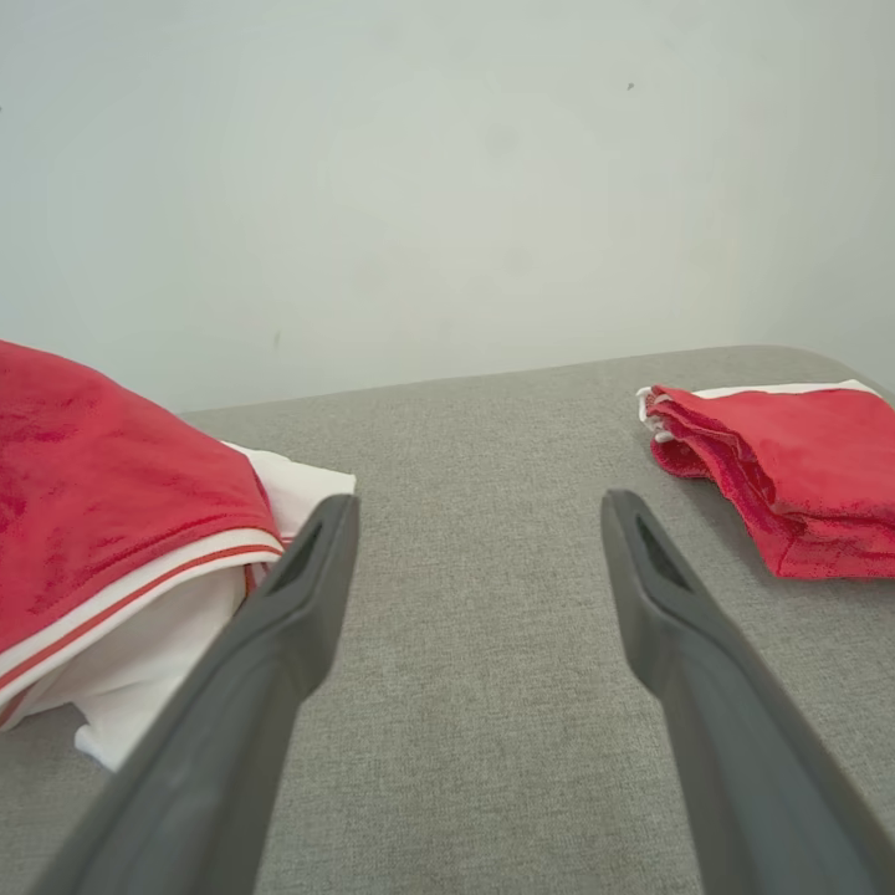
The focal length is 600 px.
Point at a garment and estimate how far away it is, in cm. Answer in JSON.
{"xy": [83, 538], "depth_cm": 21.0}
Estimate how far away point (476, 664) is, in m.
0.238
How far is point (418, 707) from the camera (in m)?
0.225
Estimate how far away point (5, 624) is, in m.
0.200
